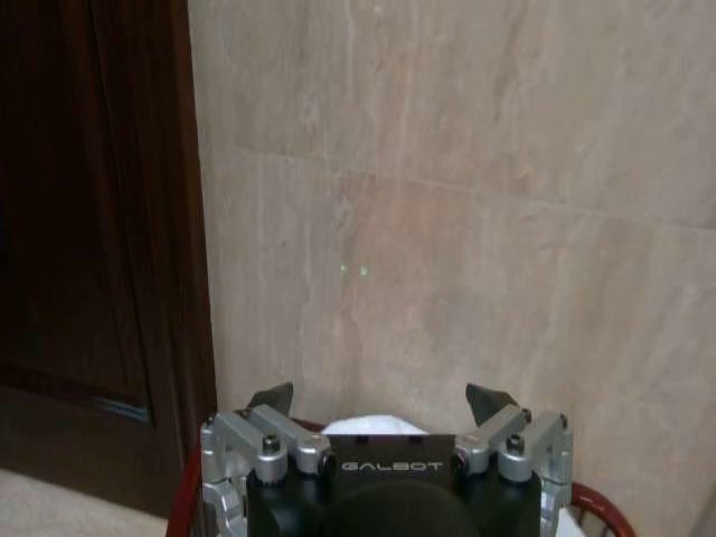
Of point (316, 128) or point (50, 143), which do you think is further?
point (50, 143)

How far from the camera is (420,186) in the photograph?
1.043 ft

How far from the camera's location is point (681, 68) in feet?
0.85

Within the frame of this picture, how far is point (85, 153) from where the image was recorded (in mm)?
427

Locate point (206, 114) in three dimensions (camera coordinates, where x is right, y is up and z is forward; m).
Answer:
(-0.145, 0.110, 0.328)

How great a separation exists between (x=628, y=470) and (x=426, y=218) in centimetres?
28.4

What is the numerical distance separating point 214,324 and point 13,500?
0.63m

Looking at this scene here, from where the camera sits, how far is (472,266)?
13.08 inches

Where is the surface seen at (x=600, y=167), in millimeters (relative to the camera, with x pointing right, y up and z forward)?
(189, 64, 287)

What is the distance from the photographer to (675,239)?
29.5 cm

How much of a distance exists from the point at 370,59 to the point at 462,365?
23.1 centimetres

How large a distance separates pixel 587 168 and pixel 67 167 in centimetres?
56.8

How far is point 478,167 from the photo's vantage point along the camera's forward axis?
304 millimetres

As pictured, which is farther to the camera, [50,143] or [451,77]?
[50,143]

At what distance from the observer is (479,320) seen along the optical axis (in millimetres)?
346

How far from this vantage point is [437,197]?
0.32 meters

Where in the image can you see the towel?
(374, 425)
